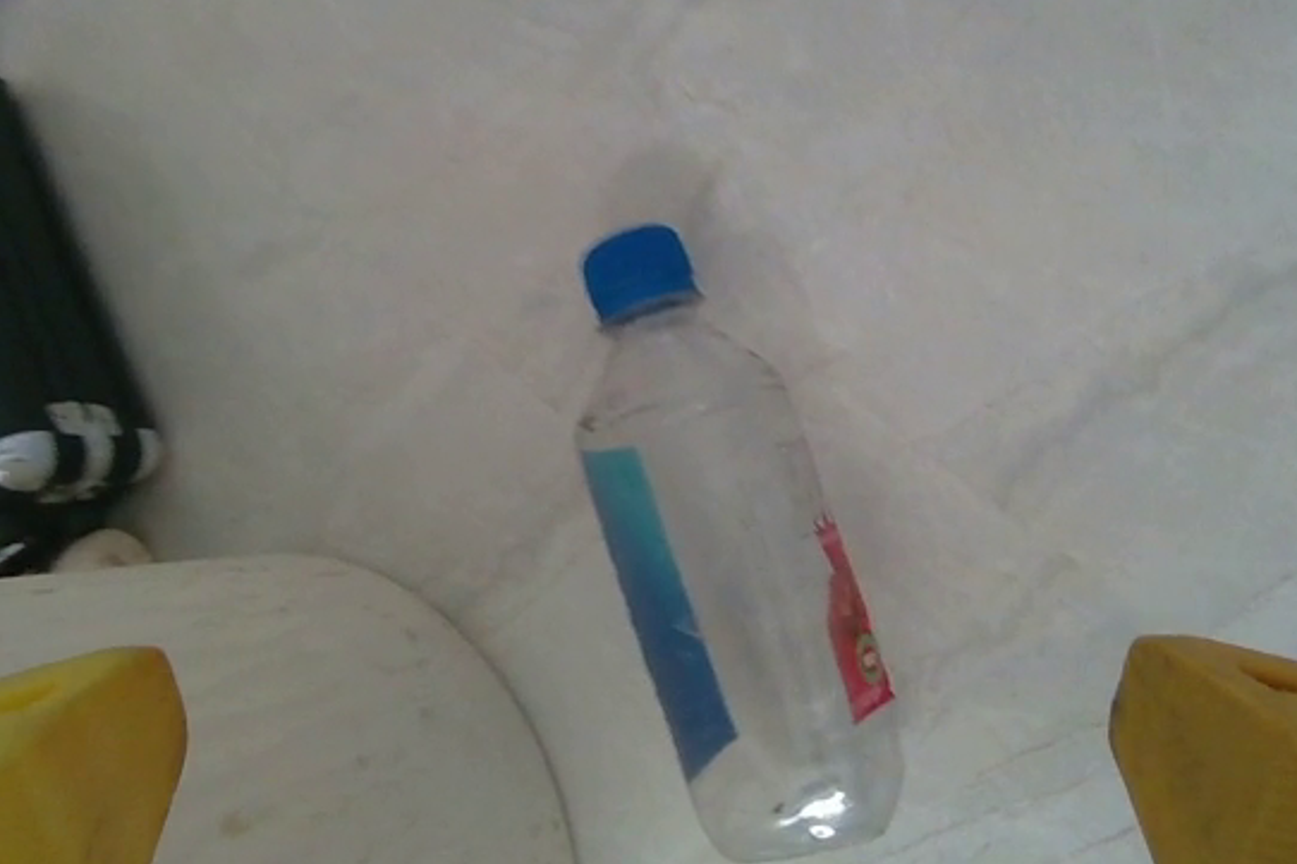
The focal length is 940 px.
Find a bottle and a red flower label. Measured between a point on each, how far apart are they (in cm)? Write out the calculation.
Bottle: at (750, 623), depth ≈ 22.7 cm
Red flower label: at (867, 683), depth ≈ 24.6 cm
Offset in the image plane ≈ 4.0 cm
Depth offset = 24.6 − 22.7 = 1.9 cm
Straight-line distance = √(offset in the image plane² + depth offset²) = √(4.0² + 1.9²) = 4.4 cm
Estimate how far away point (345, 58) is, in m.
0.35
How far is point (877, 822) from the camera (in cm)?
22.3
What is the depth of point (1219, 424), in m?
0.24
